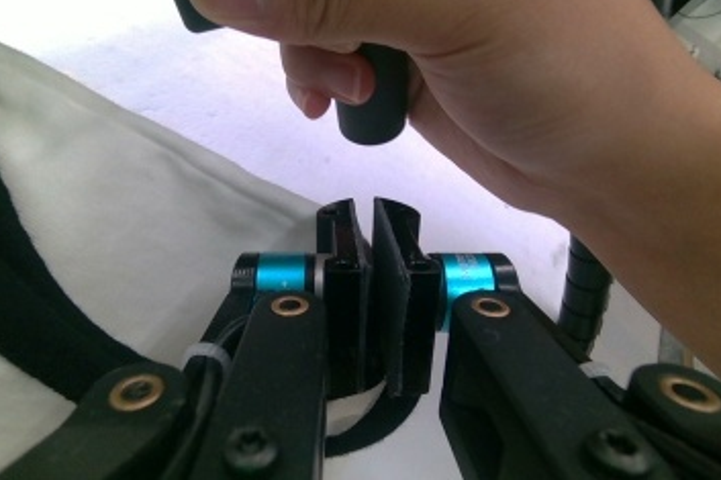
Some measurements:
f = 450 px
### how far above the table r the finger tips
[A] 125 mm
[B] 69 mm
[B] 69 mm

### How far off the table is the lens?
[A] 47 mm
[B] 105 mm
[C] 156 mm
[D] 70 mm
[C] 156 mm

